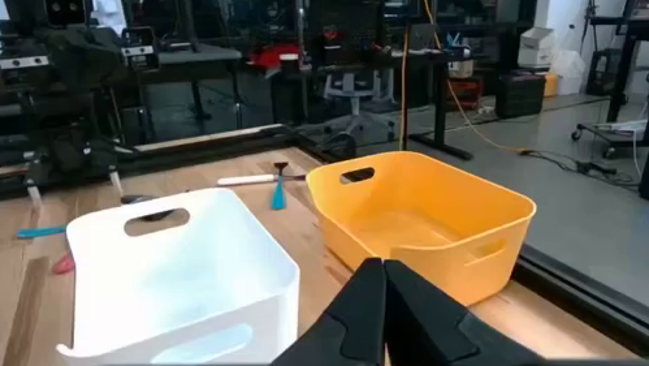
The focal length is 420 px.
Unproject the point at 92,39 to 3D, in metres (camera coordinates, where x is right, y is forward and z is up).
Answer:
(-0.266, 0.506, 0.164)

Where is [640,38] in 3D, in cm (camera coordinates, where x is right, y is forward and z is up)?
(227.9, 294.7, 104.2)

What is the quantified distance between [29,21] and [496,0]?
5614mm

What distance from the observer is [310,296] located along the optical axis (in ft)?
1.251

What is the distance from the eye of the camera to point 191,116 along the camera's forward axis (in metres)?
4.090

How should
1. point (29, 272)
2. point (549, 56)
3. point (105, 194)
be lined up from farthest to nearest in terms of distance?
point (549, 56), point (105, 194), point (29, 272)

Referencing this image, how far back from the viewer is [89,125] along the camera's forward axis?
0.667 metres

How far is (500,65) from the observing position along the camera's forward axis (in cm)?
520.3

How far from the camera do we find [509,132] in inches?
151.75

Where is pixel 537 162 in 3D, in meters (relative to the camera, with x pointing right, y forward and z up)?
(1.633, 3.145, 0.158)

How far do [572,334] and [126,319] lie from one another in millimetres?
364

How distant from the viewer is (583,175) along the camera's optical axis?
2.855m

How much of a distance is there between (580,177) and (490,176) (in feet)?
2.017

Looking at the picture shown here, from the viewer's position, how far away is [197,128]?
3.828 metres

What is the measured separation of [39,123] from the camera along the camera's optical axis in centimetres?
62.0

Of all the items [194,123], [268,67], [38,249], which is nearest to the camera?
[38,249]

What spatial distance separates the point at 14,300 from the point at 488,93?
4.975 metres

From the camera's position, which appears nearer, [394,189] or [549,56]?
[394,189]

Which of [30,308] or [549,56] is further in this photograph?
[549,56]

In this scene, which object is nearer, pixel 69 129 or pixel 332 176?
pixel 332 176

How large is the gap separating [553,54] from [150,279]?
5781 millimetres

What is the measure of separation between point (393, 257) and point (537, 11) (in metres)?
5.888

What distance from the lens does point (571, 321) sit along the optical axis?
0.327m
